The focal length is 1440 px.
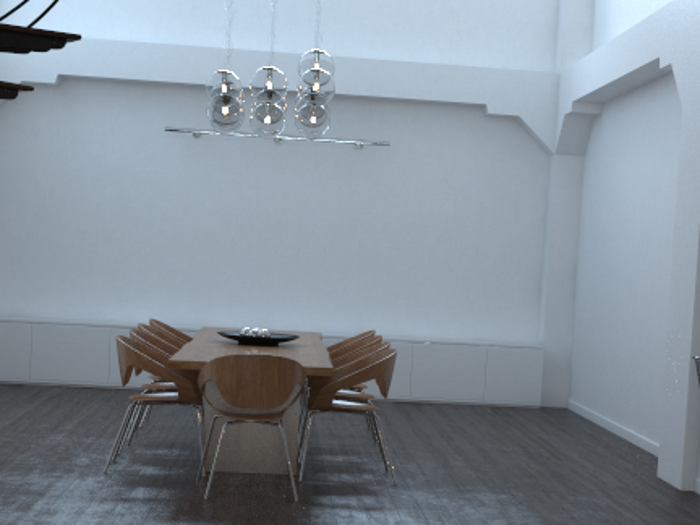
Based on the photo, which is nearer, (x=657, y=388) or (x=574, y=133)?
(x=657, y=388)

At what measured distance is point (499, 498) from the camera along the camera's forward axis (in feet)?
28.1

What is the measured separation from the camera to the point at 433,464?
32.5 ft

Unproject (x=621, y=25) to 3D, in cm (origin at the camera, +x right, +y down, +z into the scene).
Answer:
(248, -216, 1317)

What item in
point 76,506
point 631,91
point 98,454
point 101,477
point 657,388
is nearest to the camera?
point 76,506

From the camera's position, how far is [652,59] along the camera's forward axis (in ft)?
35.3

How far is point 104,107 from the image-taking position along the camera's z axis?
47.6 feet

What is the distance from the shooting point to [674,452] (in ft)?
31.0

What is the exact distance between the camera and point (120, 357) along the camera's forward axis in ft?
29.3

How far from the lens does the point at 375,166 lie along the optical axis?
14.6m

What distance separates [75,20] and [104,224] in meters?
2.00

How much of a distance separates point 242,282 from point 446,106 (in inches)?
107

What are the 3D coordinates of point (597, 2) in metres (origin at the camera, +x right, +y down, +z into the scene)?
(2.44, -2.56, 14.30)

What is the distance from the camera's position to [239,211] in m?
14.6

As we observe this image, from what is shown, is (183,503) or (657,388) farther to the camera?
(657,388)

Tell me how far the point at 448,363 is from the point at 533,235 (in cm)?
165

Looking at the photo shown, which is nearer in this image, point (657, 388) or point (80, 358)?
point (657, 388)

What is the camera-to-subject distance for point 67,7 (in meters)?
14.5

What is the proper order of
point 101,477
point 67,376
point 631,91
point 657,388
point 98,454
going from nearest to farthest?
point 101,477
point 98,454
point 657,388
point 631,91
point 67,376

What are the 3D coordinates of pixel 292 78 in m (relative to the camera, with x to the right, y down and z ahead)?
(-0.55, -1.78, 14.29)

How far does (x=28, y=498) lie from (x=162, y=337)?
3142 mm

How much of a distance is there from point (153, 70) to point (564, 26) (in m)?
4.07

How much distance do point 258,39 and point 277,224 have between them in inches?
72.1
